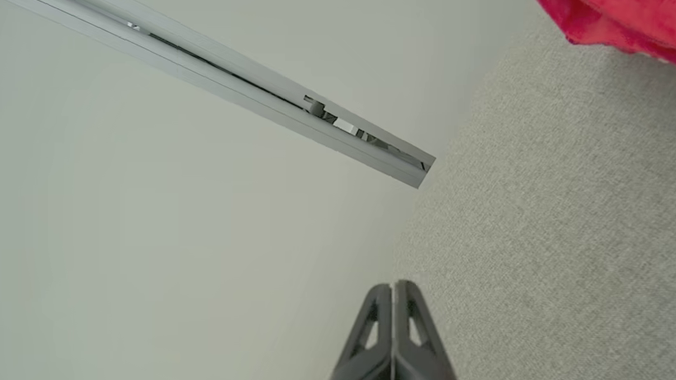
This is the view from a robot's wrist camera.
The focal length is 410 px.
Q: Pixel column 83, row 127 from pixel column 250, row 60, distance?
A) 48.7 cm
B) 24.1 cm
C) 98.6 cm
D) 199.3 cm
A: B
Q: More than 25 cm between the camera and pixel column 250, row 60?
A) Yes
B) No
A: A
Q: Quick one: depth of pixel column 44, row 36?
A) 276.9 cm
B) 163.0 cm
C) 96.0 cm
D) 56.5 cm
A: D
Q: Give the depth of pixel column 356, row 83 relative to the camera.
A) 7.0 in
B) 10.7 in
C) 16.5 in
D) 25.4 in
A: D
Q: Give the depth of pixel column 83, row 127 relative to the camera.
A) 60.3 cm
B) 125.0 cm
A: A
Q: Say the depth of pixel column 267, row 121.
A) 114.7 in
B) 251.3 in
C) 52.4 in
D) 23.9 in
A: D
